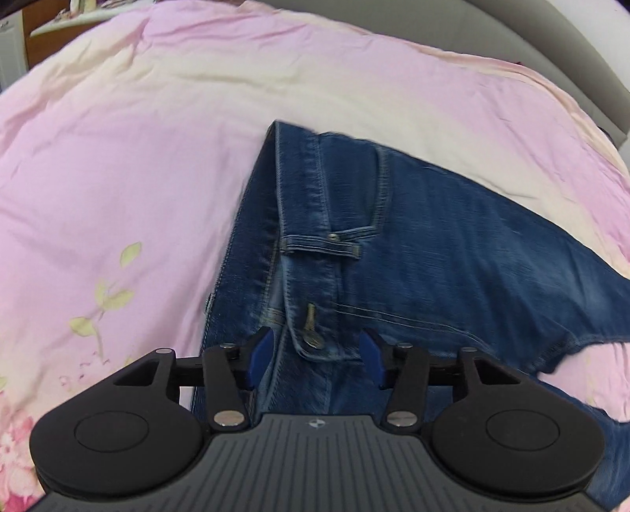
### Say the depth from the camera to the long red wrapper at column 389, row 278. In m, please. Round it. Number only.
not in frame

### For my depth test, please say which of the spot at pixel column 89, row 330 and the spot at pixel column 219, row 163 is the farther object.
spot at pixel column 219, row 163

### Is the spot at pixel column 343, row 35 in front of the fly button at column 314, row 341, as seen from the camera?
nope

